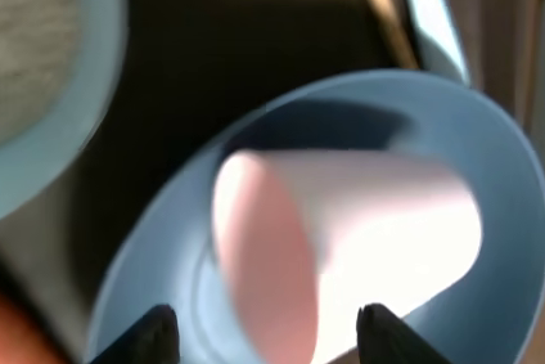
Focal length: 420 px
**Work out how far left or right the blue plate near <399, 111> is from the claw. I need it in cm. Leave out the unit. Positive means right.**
5.3

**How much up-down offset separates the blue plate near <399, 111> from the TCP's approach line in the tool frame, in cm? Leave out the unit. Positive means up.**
2.2

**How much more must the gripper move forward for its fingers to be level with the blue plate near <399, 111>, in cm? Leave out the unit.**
9.3

